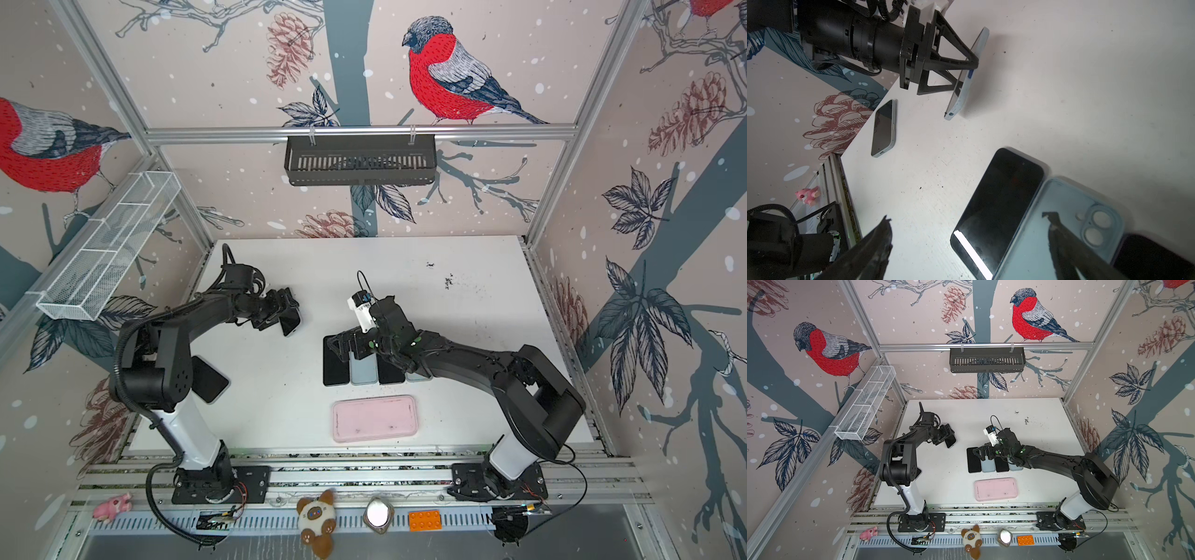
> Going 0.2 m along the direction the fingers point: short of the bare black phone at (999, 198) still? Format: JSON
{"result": false}
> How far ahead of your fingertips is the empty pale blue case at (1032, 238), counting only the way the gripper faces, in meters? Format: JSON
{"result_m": 0.048}
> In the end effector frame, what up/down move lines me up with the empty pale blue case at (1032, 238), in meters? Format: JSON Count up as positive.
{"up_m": -0.086}
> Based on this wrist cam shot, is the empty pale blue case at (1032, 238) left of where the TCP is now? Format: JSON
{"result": false}
